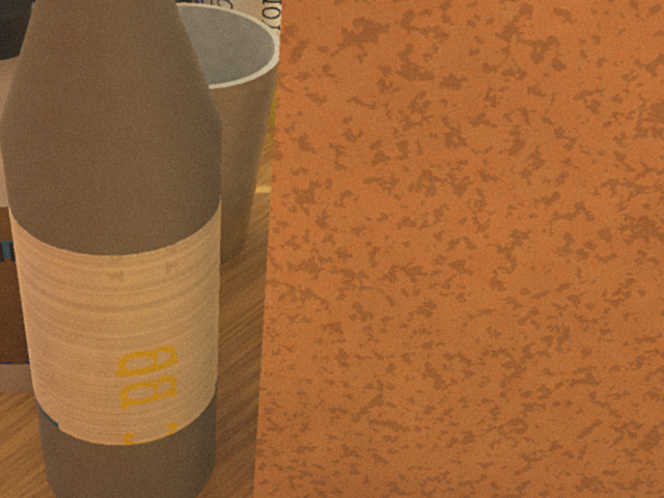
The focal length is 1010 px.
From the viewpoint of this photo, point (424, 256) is 10.6in away.
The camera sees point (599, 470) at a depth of 12.4in.
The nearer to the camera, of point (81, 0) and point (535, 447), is point (81, 0).
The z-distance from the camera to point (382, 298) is 11.0in.
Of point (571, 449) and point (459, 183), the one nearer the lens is point (459, 183).
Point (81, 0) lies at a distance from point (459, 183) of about 4.0in.
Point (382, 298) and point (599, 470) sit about 3.8in from each other.
